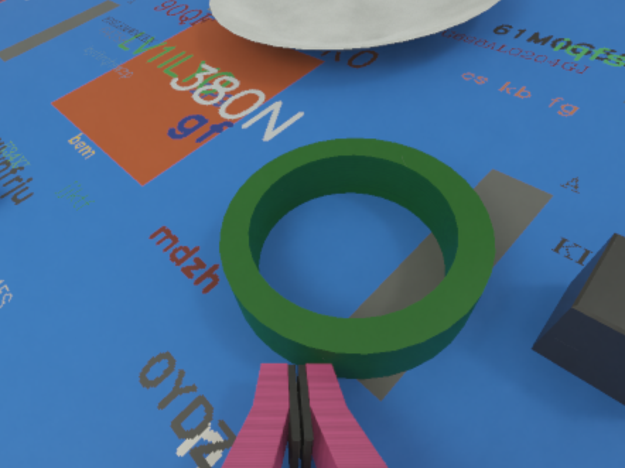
Teleop check — nudging the hand 20cm forward, would it still be short of the roll of tape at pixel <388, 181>?
no
Teleop check — nudging the hand 1.3cm forward, would it still be short of the spot at pixel <246, 335>?
yes
Teleop check — nudging the hand 7cm forward, would it still be short of the spot at pixel <567, 246>?
no
